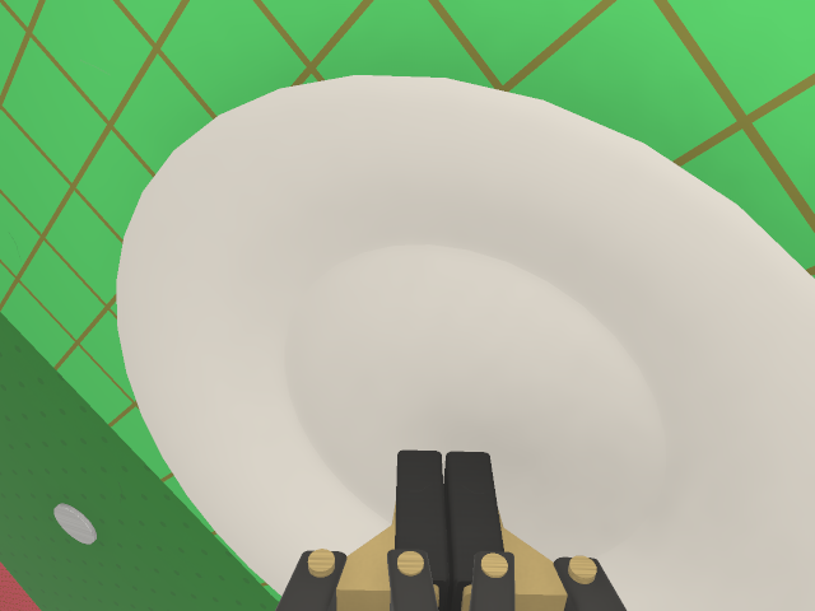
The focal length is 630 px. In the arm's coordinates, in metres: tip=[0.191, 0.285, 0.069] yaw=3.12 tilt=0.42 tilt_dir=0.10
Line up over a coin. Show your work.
Coin: pixel (75, 523)
Spot straight below the gripper: (465, 440)
Offset right in the image ~ -0.174 m
Offset up in the image ~ -0.132 m
Image right, in the arm's axes = (cos(yaw), sin(yaw)) = (cos(3.12), sin(3.12)) = (-1.000, 0.022)
Image up, in the arm's axes = (-sin(yaw), cos(yaw)) = (-0.022, -1.000)
Move = offset right * image right + offset up * image up = -0.174 * (-1.000, 0.022) + (-0.132) * (-0.022, -1.000) = (0.177, 0.128) m
Goal = tip + move = (0.191, 0.285) + (0.177, 0.128) = (0.368, 0.413) m
Distance to move = sqrt(0.177**2 + 0.128**2) = 0.218 m
Already lined up (within 0.02 m)? 0.218 >= 0.02, so no
